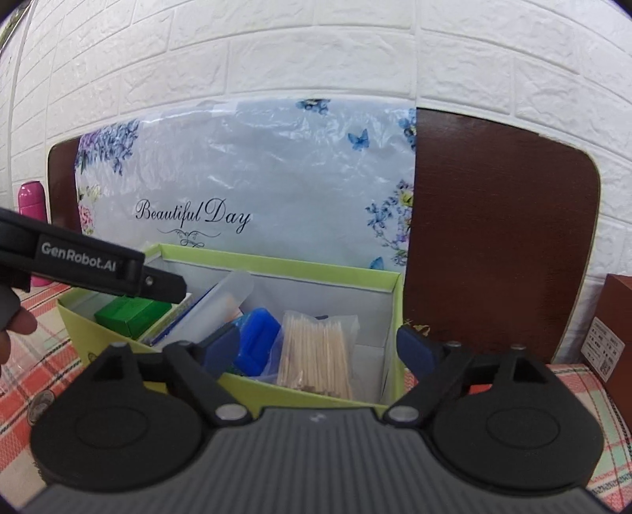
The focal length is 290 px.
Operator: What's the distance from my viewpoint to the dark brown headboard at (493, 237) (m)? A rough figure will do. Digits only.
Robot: 0.24
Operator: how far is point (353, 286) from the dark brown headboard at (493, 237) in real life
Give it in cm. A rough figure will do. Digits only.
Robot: 14
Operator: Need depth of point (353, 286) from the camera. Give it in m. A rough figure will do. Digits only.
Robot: 0.27
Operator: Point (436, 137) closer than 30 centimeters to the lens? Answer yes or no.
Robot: yes
